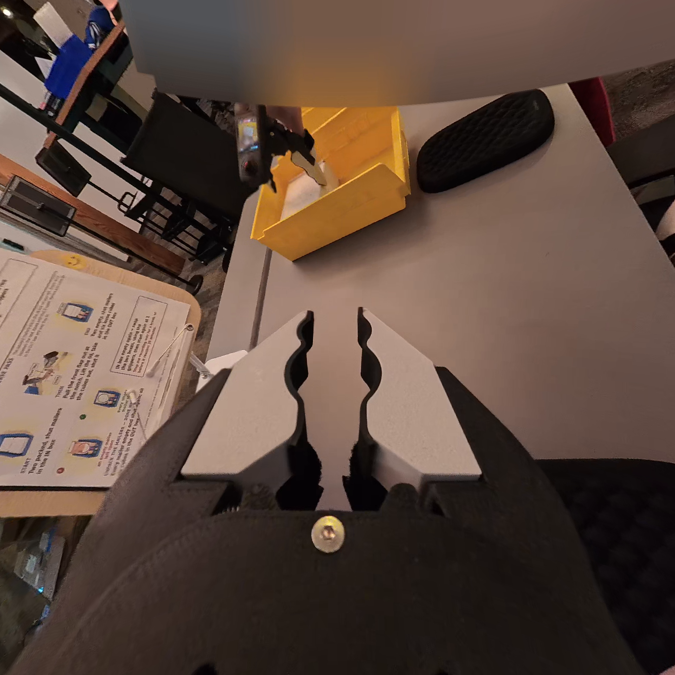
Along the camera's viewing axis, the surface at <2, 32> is 436.2 centimetres out.
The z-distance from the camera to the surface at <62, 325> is 38.7 centimetres.
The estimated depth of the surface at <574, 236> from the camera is 31.9 centimetres.
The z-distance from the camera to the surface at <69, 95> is 165.4 centimetres.
